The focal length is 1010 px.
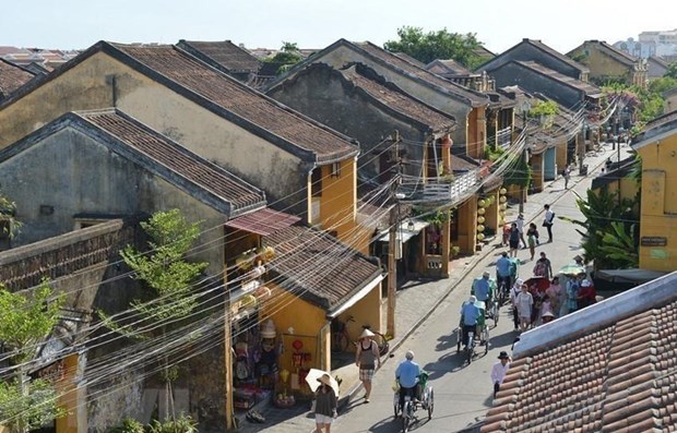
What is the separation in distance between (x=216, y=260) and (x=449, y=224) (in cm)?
1692

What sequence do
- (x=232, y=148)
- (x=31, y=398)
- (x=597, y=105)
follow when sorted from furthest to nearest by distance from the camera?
(x=597, y=105), (x=232, y=148), (x=31, y=398)

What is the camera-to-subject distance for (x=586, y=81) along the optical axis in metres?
76.8

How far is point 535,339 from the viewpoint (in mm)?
13117

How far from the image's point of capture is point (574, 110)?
6475 cm

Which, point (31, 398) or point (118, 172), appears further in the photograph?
point (118, 172)

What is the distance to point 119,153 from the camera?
719 inches

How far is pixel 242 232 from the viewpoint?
19578 mm

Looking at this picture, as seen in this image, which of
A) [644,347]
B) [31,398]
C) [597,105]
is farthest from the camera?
[597,105]

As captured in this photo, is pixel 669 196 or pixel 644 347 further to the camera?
pixel 669 196

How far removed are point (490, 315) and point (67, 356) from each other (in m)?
13.8

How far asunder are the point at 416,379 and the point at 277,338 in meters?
3.39

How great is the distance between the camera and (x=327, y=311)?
68.0 feet

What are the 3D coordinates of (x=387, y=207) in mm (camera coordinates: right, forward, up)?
(1374, 28656, 247)

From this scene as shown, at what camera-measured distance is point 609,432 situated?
9.20 meters

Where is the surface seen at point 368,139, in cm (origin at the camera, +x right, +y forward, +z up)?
(93, 3138, 240)

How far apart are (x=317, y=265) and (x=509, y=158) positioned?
20.2 m

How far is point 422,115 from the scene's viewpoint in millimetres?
33438

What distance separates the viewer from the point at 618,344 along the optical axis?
11664mm

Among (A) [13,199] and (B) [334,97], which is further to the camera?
(B) [334,97]

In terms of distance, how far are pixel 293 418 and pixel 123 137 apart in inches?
254

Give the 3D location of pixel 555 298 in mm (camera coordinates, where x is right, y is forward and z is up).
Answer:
(5285, 24719, -1997)

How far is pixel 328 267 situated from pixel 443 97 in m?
15.9
